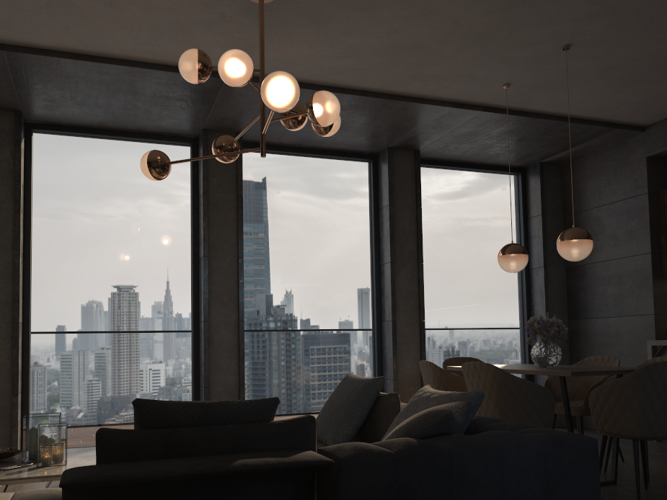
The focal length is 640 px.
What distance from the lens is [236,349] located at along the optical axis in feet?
19.3

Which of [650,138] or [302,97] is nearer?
[302,97]

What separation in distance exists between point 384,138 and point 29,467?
442 cm

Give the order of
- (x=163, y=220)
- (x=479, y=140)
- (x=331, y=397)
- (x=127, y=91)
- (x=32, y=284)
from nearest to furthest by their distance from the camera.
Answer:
(x=331, y=397) < (x=127, y=91) < (x=32, y=284) < (x=163, y=220) < (x=479, y=140)

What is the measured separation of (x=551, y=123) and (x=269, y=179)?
277 centimetres

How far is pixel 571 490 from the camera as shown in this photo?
2.36 m

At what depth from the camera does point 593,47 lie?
15.5 ft

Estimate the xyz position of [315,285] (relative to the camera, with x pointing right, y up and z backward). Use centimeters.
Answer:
(-19, -37, -654)

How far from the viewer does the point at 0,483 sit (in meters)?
3.07

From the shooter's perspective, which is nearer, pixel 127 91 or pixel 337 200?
pixel 127 91

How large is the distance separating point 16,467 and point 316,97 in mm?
2582

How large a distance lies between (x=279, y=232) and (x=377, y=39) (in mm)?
2476

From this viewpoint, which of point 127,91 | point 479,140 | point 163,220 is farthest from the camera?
point 479,140

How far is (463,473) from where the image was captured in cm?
223

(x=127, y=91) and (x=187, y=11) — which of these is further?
(x=127, y=91)

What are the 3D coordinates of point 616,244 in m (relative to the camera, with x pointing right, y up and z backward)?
(2.94, 0.05, -6.69)

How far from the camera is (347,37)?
4.49 metres

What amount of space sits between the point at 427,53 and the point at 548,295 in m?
3.56

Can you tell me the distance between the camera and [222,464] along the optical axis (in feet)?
6.54

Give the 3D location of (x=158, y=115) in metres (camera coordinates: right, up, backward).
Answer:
(-1.54, 1.18, -5.70)

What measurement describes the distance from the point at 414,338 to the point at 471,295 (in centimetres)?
104

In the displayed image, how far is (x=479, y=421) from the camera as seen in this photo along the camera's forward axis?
2.91m

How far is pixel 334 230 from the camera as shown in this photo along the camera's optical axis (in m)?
6.71
